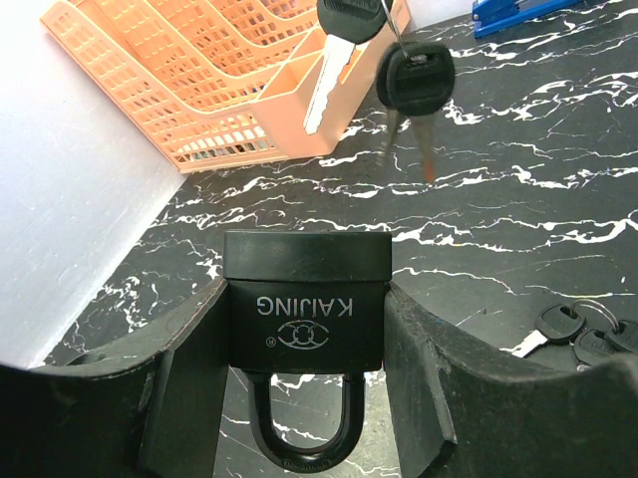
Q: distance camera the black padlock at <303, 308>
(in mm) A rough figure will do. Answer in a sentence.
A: The depth is 124 mm.
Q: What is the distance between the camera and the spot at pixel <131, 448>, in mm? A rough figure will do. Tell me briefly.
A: 65 mm from the camera.
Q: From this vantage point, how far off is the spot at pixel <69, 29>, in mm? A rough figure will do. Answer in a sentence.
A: I'd estimate 489 mm.
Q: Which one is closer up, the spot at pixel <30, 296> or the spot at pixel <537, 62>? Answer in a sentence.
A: The spot at pixel <537, 62> is closer.
